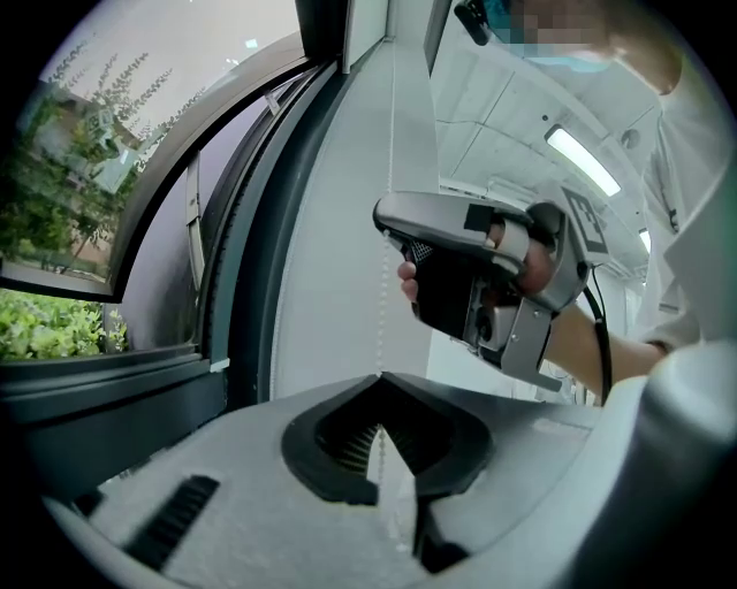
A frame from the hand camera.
**The spot at 369,262 is it farther from camera than the spot at 487,318?
a: Yes b: No**
a: Yes

**Which is closer: the spot at 318,278, the spot at 515,341?
a: the spot at 515,341 b: the spot at 318,278**
a: the spot at 515,341

**In terms of distance from the camera, does the spot at 268,170 exceed the spot at 401,173?
a: Yes b: No**
b: No

**how far away is the spot at 399,368 from the camera in this shot
a: 34 centimetres b: 23 centimetres**
b: 23 centimetres

**Could you tell me how far apart the spot at 318,278 and the spot at 369,262 really are?
a: 5 centimetres b: 2 centimetres c: 8 centimetres d: 3 centimetres**
c: 8 centimetres

